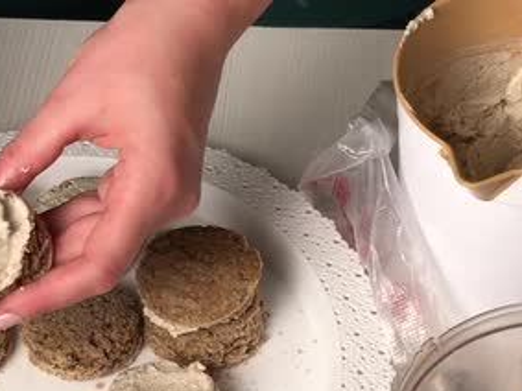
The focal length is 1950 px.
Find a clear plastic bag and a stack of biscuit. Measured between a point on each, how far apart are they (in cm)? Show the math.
Clear plastic bag: at (380, 222), depth: about 85.6 cm
Stack of biscuit: at (201, 296), depth: about 85.3 cm
Gap across the image: about 8.5 cm
Depth gap = 85.6 - 85.3 = 0.3 cm
Total distance = sqrt(gap across the image^2 + depth gap^2) = sqrt(8.5^2 + 0.3^2) = 8.5 cm
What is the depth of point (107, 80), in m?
0.820
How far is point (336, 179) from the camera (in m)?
0.887
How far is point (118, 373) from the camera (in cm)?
86.9
